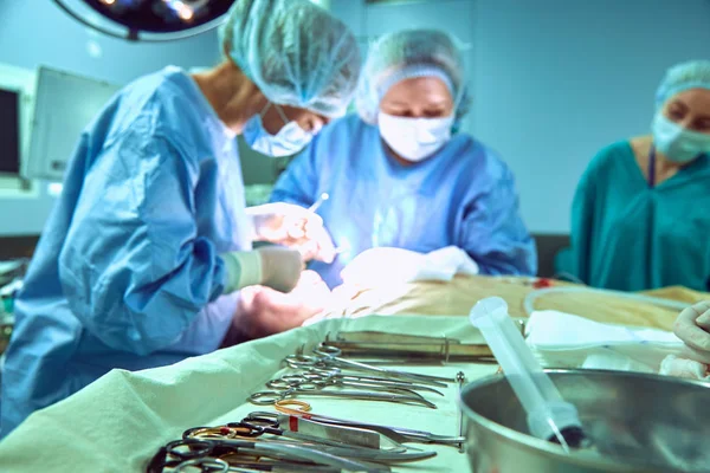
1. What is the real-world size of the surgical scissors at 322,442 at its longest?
19.1 centimetres.
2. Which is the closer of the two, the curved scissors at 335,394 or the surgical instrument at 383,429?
The surgical instrument.
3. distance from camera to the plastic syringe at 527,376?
55.2 centimetres.
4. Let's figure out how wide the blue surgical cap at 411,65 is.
20.2 centimetres.
